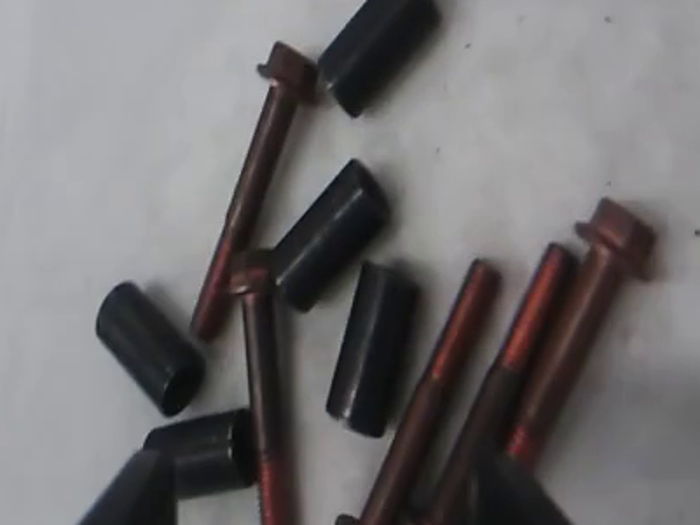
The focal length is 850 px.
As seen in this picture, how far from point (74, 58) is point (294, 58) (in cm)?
8.6

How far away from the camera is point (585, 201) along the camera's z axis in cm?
19.9

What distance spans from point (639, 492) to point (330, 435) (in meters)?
0.07

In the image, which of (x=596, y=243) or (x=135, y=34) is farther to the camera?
(x=135, y=34)

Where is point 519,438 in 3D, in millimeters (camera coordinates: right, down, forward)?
(38, 40, 196)

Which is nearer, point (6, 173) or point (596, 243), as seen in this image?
point (596, 243)

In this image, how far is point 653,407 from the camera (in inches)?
7.48

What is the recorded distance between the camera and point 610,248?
0.19 meters

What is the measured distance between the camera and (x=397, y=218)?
0.22 meters

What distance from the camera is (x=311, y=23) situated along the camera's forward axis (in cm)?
23.5

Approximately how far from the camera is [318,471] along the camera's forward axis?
0.22m

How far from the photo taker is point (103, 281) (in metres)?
0.26

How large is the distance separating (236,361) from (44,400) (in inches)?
2.74

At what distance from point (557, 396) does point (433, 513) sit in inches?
1.55

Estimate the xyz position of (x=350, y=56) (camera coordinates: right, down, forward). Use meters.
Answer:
(0.000, -0.052, 0.219)

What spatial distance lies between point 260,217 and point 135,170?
4.7 centimetres

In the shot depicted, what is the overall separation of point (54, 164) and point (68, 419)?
8.0 centimetres

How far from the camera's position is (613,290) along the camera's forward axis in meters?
0.19

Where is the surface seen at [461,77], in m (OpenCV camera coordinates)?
(0.028, -0.046, 0.215)

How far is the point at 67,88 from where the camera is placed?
27.3cm

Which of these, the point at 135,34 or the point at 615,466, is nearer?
the point at 615,466
